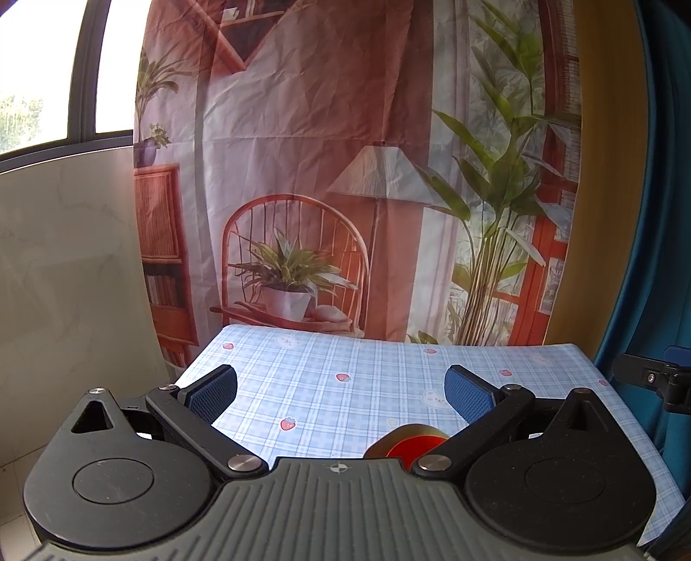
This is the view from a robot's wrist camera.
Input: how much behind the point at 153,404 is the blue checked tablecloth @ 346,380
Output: Approximately 19.8 in
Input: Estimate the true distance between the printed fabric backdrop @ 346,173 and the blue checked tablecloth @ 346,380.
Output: Approximately 16.8 in
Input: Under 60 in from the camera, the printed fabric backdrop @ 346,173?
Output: Yes
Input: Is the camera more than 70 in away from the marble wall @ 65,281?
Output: No
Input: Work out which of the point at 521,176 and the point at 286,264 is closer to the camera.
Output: The point at 521,176
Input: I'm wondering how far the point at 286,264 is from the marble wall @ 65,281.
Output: Approximately 28.3 in
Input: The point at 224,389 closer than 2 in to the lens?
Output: No
